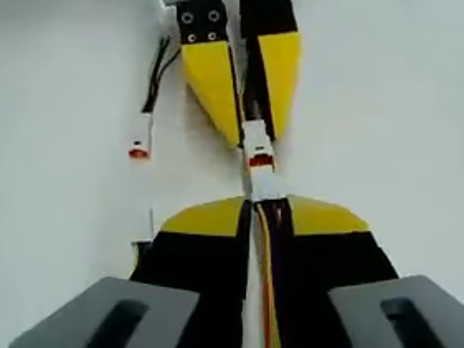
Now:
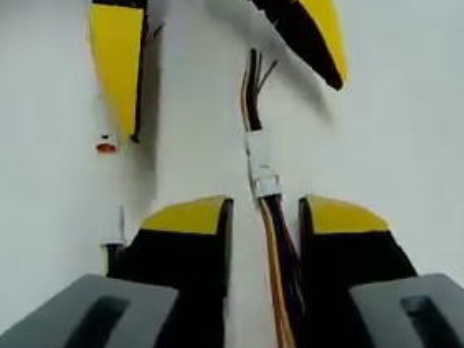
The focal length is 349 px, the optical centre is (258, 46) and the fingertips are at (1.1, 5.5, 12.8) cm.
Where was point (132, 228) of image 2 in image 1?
[155, 230]
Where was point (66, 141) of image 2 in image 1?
[97, 143]
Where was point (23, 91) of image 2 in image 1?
[56, 96]
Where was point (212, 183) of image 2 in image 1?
[235, 185]
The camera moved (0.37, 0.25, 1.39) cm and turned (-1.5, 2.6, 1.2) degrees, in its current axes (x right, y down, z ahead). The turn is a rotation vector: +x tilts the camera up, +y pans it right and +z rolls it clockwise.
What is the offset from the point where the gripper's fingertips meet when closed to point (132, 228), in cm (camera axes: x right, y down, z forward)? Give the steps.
In image 1: (155, 230)
Lens distortion: too large to triangulate
Depth ~ 11.9 cm
Right of the camera ~ -5.0 cm
Down from the camera ~ 7.3 cm
From the fingertips = (right, down, depth) - fingertips = (-5.0, 7.3, 11.9) - (1.1, 5.5, 12.8) = (-6.1, 1.8, -0.9) cm
Between the fingers? no
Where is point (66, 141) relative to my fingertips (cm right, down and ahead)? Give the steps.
In image 1: (97, 143)
Lens distortion: too large to triangulate
Depth ~ 14.6 cm
Right of the camera ~ -9.3 cm
Down from the camera ~ 4.6 cm
From the fingertips = (right, down, depth) - fingertips = (-9.3, 4.6, 14.6) - (1.1, 5.5, 12.8) = (-10.4, -0.9, 1.8) cm
Between the fingers? no
